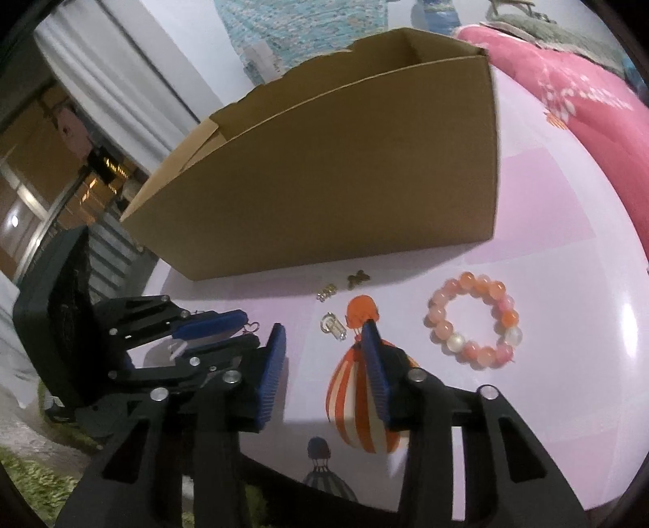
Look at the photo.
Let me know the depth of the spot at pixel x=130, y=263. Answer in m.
~2.022 m
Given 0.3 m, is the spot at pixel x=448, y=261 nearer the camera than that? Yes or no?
yes
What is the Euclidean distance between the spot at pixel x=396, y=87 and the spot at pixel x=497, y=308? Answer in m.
~0.118 m
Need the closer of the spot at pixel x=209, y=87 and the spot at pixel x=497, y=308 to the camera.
the spot at pixel x=497, y=308
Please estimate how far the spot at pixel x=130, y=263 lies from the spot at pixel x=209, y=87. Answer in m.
~1.857 m
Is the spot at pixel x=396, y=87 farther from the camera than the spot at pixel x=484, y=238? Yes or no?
no
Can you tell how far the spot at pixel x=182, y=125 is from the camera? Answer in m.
~1.375 m
